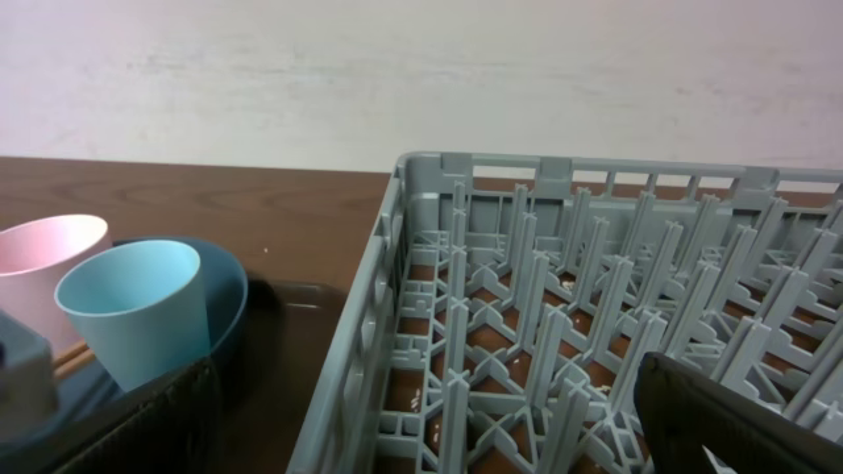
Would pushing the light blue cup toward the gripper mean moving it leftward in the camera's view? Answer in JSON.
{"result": "no"}
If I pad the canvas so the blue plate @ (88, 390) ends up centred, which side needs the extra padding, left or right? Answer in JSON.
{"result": "left"}
